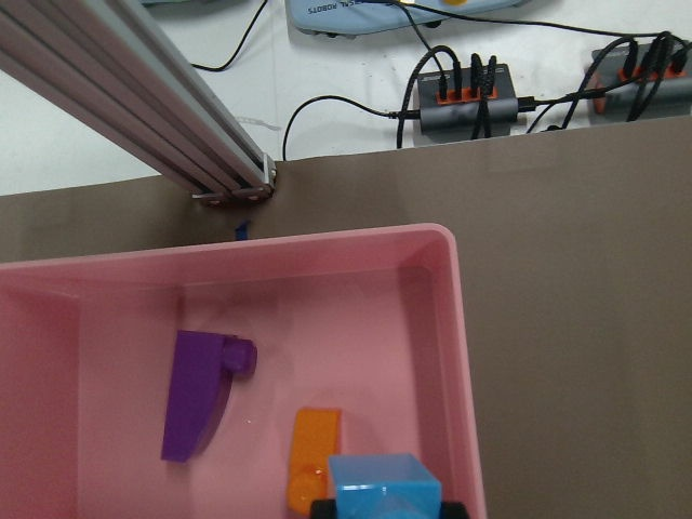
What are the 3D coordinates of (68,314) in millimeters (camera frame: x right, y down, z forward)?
(-232, 47, 416)

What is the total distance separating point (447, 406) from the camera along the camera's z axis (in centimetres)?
37.9

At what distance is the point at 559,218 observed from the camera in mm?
392

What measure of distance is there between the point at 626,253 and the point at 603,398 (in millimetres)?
110

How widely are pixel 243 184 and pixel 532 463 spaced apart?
0.996 feet

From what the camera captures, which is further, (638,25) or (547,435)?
(638,25)

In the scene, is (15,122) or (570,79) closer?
(570,79)

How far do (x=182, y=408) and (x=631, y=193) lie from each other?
38.1cm

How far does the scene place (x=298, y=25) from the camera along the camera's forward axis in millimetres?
537

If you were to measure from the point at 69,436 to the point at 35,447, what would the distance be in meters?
0.037

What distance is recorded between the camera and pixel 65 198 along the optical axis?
0.453 metres

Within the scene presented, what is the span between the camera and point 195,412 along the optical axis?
1.221 feet

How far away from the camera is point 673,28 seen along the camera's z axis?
1.677ft

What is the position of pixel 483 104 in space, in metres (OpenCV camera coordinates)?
(0.116, -0.131, 0.427)

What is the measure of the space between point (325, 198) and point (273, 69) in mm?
228

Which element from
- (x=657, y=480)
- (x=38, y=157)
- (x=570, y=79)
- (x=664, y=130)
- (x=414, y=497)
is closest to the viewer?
(x=414, y=497)

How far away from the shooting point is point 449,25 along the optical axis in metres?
0.541

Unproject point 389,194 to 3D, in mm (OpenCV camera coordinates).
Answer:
(35, -53, 412)

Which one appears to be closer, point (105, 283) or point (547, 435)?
point (547, 435)

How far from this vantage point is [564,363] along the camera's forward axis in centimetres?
37.4

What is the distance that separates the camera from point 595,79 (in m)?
0.497

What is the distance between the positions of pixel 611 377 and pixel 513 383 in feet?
0.232

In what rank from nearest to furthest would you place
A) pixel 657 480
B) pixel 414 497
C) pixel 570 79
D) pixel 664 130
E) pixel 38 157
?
pixel 414 497, pixel 657 480, pixel 664 130, pixel 570 79, pixel 38 157
